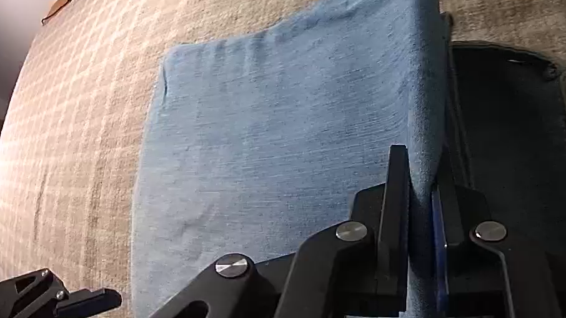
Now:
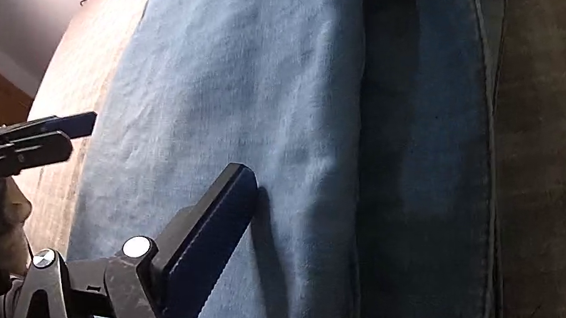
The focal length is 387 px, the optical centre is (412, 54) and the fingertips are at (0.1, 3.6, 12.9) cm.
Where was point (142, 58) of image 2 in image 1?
[183, 145]
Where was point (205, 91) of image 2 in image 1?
[304, 208]
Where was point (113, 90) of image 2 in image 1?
[150, 175]
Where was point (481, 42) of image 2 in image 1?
out of view
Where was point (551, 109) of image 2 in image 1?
out of view
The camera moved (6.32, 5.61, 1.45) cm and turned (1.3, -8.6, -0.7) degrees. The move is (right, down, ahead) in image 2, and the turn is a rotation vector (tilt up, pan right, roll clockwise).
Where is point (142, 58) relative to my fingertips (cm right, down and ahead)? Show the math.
Same point in image 1: (183, 145)
Lens distortion: too large to triangulate
Estimated depth ≈ 19.2 cm
Right of the camera ≈ -16.3 cm
Down from the camera ≈ 0.3 cm
From the fingertips = (right, down, depth) - fingertips = (-16.3, 0.3, 19.2) - (0.1, 3.6, 12.9) = (-16.4, -3.3, 6.3) cm
Would closing now pinch that exact spot? no
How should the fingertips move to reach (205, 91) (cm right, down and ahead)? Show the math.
Same point in image 1: (304, 208)
Lens distortion: too large to triangulate
Estimated depth ≈ 13.6 cm
Right of the camera ≈ -8.1 cm
Down from the camera ≈ 1.5 cm
From the fingertips = (right, down, depth) - fingertips = (-8.1, 1.5, 13.6) - (0.1, 3.6, 12.9) = (-8.2, -2.1, 0.7) cm
Would closing now pinch that exact spot? no
